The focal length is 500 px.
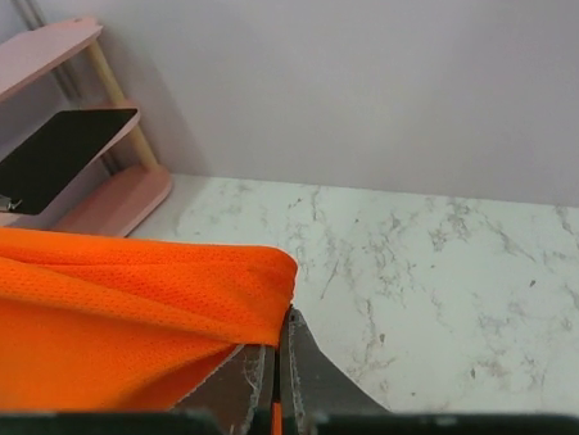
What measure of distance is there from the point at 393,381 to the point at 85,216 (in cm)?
70.5

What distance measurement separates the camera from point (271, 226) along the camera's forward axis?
933 mm

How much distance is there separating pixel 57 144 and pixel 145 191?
0.651 feet

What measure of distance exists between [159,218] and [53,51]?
1.208 ft

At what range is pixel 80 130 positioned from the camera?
95.6 cm

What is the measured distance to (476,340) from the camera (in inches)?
26.12

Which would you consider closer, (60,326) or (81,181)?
(60,326)

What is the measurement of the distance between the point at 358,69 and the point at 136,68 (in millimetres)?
448

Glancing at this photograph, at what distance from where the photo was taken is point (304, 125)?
3.002 feet

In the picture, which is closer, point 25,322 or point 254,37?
point 25,322

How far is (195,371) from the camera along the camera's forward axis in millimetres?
145

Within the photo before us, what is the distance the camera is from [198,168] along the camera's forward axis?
1.111 m

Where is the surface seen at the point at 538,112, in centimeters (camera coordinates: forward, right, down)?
(73.0, 35.7, -15.0)

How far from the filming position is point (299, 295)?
792 mm

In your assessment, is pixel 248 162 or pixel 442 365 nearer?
pixel 442 365

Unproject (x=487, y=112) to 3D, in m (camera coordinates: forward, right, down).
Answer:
(0.760, 0.295, -0.156)

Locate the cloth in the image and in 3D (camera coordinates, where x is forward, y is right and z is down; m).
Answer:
(71, 295), at (0.146, -0.065, 0.023)

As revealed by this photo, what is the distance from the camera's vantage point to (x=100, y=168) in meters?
1.114
